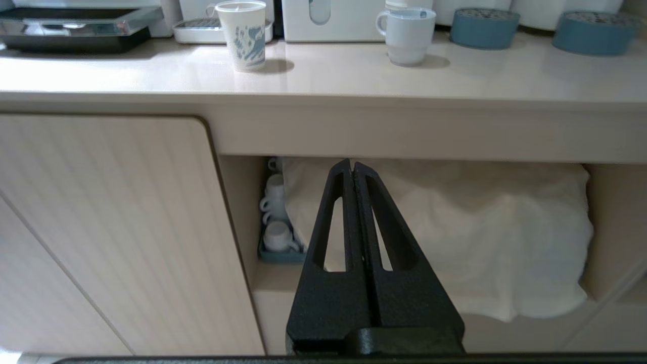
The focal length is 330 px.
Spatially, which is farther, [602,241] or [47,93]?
[602,241]

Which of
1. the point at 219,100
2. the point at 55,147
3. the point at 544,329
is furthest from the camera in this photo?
the point at 544,329

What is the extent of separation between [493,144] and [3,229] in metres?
0.948

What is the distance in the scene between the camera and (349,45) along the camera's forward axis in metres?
0.636

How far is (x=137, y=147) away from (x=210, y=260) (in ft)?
0.931

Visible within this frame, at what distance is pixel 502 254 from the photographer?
0.743 meters

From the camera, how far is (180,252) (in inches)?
26.68

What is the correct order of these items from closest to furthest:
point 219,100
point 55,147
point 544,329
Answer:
point 219,100 < point 55,147 < point 544,329

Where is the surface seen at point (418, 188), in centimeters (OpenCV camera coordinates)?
(21.3, 0.8, 74.2)

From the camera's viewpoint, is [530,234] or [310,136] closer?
[310,136]

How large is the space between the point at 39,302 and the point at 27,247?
0.245m

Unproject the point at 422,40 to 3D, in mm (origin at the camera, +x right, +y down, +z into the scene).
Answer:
(158, -233, 525)

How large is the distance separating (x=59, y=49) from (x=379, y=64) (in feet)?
1.919

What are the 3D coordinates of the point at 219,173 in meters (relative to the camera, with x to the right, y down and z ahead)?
(-0.178, -0.021, 0.558)

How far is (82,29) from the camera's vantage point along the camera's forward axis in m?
0.562

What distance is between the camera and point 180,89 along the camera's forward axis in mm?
476

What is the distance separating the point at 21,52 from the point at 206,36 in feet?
1.121

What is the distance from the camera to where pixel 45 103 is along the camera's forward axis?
0.489 meters

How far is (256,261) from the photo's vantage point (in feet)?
2.692

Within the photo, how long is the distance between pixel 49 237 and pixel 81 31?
0.420 meters

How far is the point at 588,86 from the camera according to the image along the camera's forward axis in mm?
488

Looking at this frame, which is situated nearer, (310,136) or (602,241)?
(310,136)

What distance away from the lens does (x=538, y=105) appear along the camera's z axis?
45.6 centimetres
